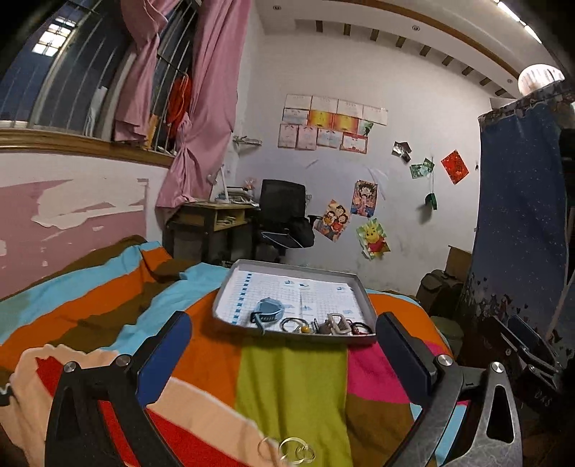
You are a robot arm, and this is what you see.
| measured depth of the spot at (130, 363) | 5.9 cm |
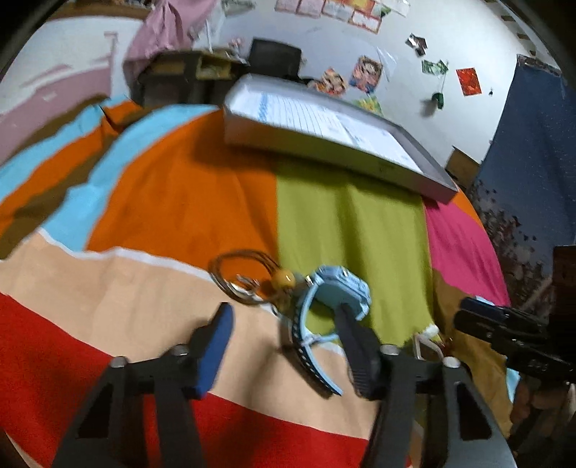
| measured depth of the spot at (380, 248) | 21.5 cm |
